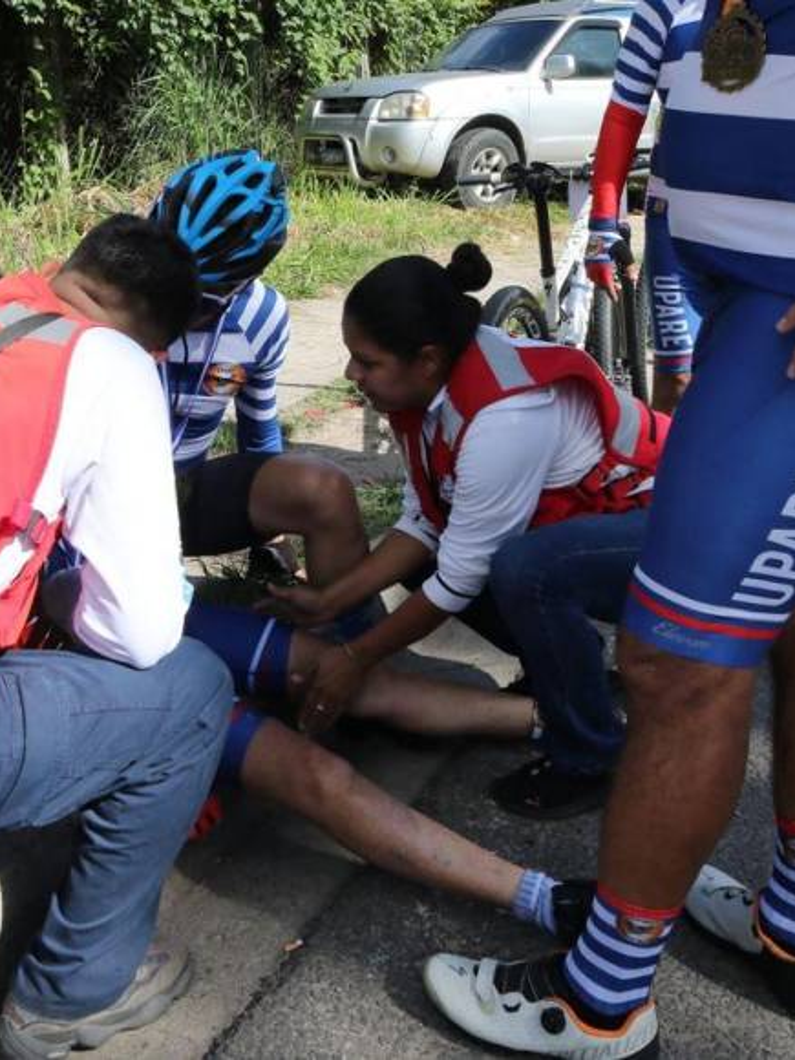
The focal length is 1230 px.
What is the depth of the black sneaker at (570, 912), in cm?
215.0
